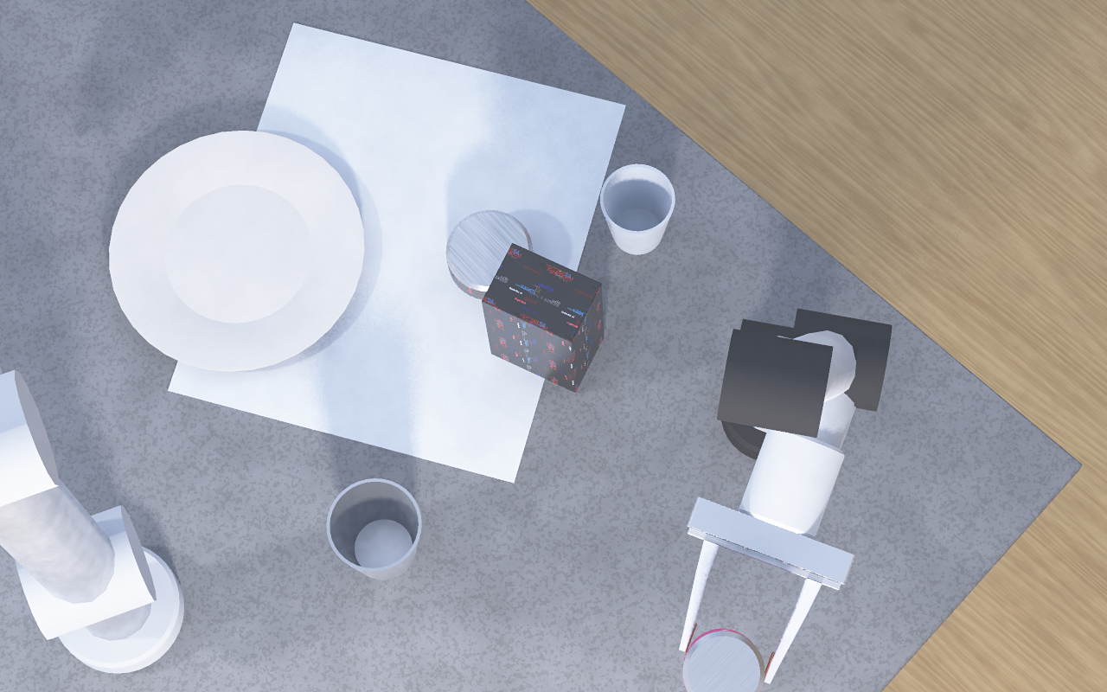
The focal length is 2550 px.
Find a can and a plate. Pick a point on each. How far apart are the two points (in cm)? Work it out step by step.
Can: pixel (483, 248), depth ≈ 249.1 cm
Plate: pixel (236, 251), depth ≈ 253.2 cm
Difference across the image ≈ 24.6 cm
Depth difference = 253.2 − 249.1 = 4.1 cm
Total distance = √(difference across the image² + depth difference²) = √(24.6² + 4.1²) = 24.9 cm
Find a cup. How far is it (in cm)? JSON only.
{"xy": [375, 528], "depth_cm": 244.2}
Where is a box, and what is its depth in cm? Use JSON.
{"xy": [544, 317], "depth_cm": 233.5}
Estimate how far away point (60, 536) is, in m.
2.051
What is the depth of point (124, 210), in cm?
253.7
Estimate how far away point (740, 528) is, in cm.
208.8
